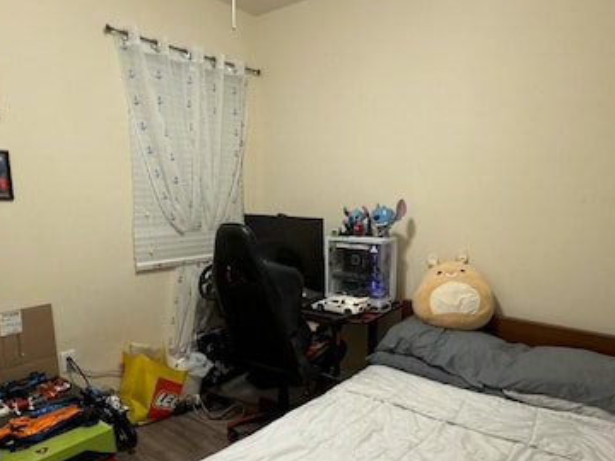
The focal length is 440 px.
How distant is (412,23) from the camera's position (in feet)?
8.71

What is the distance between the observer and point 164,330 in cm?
289

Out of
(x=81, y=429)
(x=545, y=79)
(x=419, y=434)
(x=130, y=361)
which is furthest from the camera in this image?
(x=130, y=361)

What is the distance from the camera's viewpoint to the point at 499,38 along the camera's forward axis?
236 centimetres

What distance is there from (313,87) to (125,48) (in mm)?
1166

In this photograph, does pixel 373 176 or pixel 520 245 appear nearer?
pixel 520 245

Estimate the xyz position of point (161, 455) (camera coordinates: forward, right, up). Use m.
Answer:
(2.24, -0.78, -1.21)

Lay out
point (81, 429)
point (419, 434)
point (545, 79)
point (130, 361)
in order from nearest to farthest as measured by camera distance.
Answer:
point (419, 434) → point (81, 429) → point (545, 79) → point (130, 361)

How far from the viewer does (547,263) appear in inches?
88.0

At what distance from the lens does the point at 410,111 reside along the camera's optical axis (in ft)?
8.78

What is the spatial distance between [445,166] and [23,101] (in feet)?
7.18

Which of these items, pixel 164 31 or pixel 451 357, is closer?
pixel 451 357

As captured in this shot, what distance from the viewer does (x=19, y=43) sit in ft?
7.38

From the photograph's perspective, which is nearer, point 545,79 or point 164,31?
point 545,79

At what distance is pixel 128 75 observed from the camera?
2.65 m

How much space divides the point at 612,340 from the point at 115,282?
2.66 metres

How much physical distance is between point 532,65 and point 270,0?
68.6 inches

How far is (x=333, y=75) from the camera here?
302 centimetres

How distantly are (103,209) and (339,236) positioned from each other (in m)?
1.37

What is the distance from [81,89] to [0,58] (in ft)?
1.19

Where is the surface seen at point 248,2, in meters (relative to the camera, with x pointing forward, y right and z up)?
(3.18, -0.39, 1.49)

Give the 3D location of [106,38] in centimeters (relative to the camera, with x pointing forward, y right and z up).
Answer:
(257, -109, 102)

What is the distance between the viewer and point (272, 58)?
3340 mm
